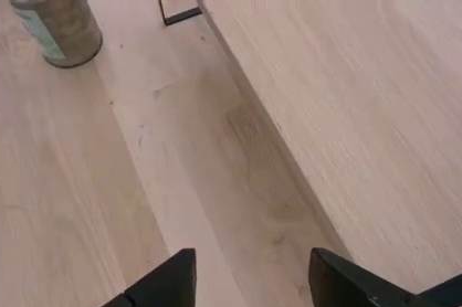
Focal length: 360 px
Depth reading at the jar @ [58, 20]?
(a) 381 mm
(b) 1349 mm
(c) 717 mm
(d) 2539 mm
(a) 381 mm
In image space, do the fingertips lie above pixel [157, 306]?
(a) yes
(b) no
(a) yes
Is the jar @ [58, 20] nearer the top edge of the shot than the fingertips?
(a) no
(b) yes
(b) yes
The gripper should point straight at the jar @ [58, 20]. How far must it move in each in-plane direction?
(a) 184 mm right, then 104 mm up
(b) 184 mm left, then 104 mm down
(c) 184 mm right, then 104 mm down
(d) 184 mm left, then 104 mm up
(d) 184 mm left, then 104 mm up
